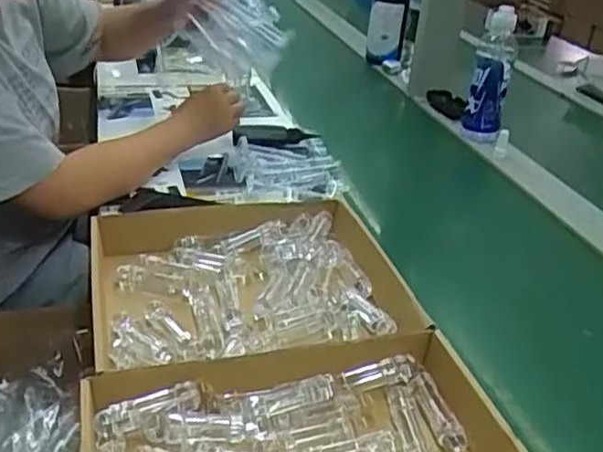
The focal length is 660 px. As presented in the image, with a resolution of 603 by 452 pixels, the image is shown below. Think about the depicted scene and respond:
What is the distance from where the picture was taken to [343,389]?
1.926ft

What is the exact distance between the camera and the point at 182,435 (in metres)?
0.52

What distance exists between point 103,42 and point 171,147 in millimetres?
305

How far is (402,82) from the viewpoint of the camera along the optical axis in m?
1.57

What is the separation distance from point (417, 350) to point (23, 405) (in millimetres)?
514

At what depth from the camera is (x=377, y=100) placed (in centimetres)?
170.8

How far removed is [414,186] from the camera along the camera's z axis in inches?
58.35

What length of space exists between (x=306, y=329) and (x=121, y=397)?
0.20 m

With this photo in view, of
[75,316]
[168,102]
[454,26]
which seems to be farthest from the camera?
[454,26]

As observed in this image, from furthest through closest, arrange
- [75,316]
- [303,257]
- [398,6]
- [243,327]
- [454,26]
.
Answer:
[398,6] → [454,26] → [75,316] → [303,257] → [243,327]

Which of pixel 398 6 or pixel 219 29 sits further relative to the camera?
pixel 398 6

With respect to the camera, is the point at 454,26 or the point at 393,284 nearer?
the point at 393,284

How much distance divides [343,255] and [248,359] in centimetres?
25.2

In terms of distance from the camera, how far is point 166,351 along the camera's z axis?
0.61 m

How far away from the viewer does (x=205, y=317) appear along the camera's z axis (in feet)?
2.27

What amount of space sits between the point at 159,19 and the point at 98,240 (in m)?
0.53

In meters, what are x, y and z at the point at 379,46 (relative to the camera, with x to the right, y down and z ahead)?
(0.193, -0.444, 1.623)

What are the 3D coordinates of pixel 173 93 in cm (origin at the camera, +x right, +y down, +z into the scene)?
(-25.4, -26.3, 130.1)

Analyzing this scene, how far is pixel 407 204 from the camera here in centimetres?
149.5

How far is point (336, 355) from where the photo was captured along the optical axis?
58.3cm

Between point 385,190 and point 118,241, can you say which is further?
point 385,190

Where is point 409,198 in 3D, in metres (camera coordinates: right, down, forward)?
(0.244, -0.062, 1.491)

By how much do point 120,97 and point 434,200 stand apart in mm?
696
